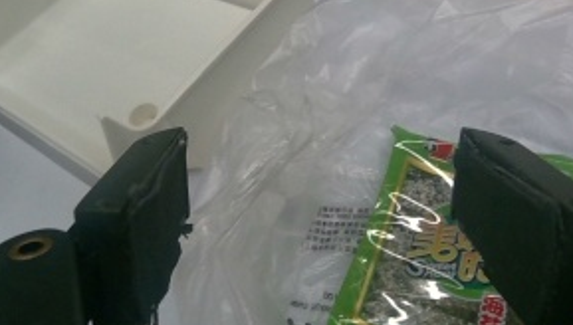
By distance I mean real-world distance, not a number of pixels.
What distance is there between the point at (26, 201) and the point at (326, 135)?
~0.217 meters
What's the range from the camera to the point at (387, 316)?
~0.207 meters
Give a pixel on the green snack packet, and its distance along the optical axis in m.
(445, 282), 0.210 meters
